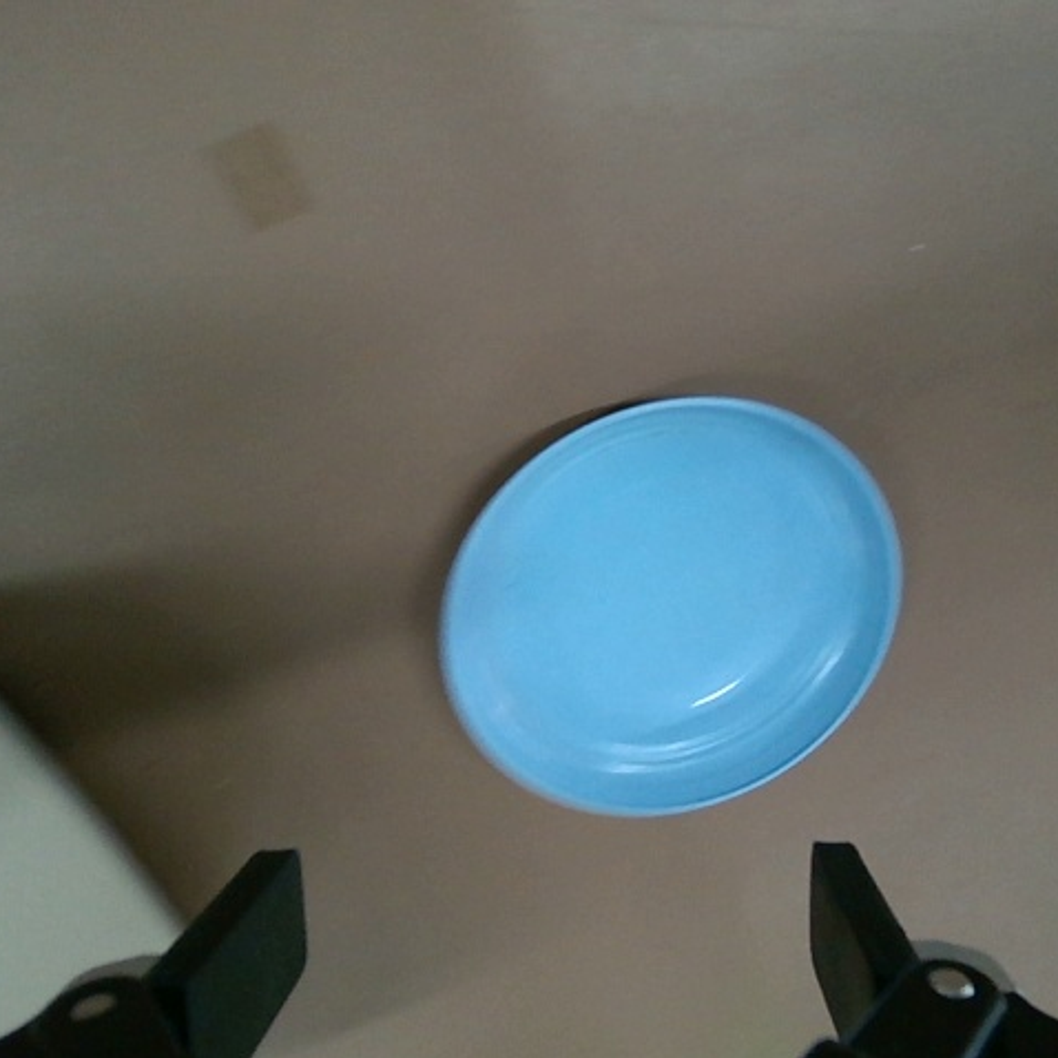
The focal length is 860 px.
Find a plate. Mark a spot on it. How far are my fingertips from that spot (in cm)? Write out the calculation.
Where the fingertips would meet: pixel (564, 865), depth: about 16.4 cm
Plate: pixel (671, 598), depth: about 37.9 cm
Ahead = object depth - fingertip depth = 37.9 - 16.4 = 21.5 cm
Right of the fingertips: about 3.4 cm
Down from the fingertips: about -3.7 cm
Total distance = sqrt(ahead^2 + right^2 + down^2) = sqrt(21.5^2 + 3.4^2 + (-3.7)^2) = 22.1 cm
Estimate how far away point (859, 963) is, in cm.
11.8
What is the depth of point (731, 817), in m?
0.446
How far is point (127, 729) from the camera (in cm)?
35.5
